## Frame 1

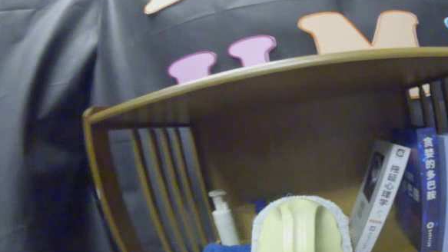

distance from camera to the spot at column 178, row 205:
475 mm
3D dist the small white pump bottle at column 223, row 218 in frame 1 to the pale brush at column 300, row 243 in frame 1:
449 mm
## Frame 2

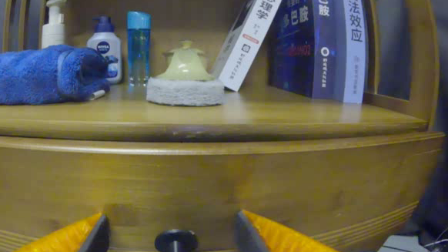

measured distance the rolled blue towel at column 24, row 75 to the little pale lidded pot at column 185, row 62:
150 mm
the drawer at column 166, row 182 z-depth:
137 mm
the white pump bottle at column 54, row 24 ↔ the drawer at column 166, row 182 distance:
396 mm
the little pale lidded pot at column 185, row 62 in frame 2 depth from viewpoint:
219 mm
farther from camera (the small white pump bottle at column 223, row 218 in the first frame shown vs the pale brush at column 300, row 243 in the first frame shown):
The small white pump bottle
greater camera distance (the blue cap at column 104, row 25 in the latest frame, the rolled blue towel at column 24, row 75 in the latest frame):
The blue cap
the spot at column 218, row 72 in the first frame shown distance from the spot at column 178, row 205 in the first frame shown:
397 mm
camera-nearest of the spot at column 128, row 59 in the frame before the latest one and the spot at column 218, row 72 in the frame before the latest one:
The spot at column 218, row 72 in the frame before the latest one
